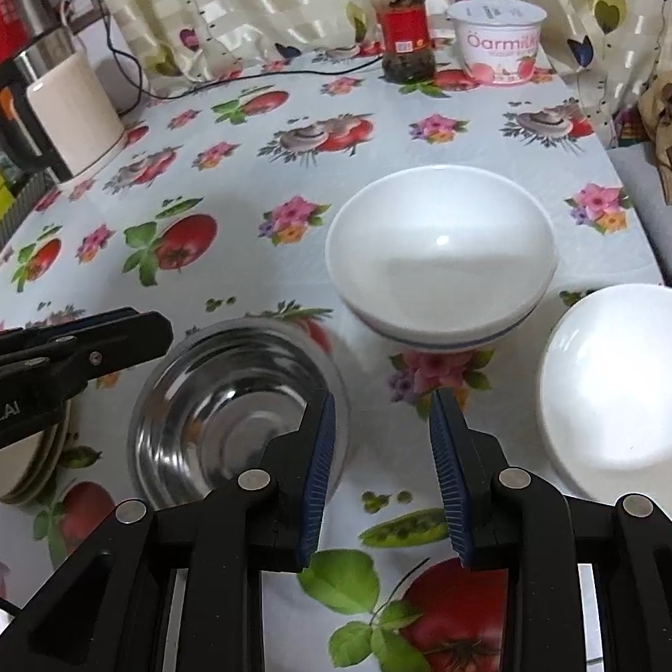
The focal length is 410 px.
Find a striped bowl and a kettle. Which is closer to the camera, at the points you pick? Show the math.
Striped bowl: at (440, 252), depth: about 23.2 cm
Kettle: at (63, 120), depth: about 41.1 cm
Comparison: 23.2 < 41.1
Answer: striped bowl
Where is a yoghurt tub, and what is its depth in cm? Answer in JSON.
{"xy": [500, 41], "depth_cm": 36.6}
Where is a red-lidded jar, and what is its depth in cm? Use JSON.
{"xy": [404, 27], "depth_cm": 38.6}
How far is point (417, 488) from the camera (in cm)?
19.0
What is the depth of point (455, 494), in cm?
7.8
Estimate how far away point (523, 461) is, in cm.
18.8
